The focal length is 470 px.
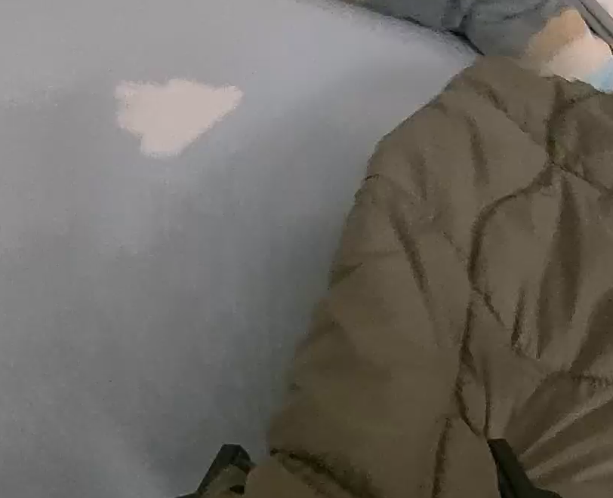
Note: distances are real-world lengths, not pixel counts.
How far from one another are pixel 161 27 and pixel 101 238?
21.7 cm

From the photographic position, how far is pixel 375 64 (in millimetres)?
365

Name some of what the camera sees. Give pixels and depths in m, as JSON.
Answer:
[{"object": "olive-green quilted puffer jacket", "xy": [556, 318], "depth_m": 0.122}]

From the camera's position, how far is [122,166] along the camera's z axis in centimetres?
21.9

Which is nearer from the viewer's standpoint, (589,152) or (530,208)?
(530,208)

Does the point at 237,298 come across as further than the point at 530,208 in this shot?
Yes

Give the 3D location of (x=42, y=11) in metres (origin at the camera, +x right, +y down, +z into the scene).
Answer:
(-0.228, -0.211, 0.313)

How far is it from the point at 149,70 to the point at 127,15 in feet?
0.326

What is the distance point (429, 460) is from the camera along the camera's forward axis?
0.084 meters

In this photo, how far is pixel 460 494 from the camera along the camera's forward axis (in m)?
0.080

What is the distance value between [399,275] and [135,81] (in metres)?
0.232

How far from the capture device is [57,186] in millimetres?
200

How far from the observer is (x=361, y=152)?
0.901 feet

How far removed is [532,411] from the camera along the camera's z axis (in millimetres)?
107

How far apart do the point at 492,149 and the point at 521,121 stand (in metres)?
0.036

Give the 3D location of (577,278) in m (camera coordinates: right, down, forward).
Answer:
(0.084, 0.007, 0.128)

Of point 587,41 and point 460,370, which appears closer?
point 460,370

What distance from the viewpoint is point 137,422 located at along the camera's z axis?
144mm
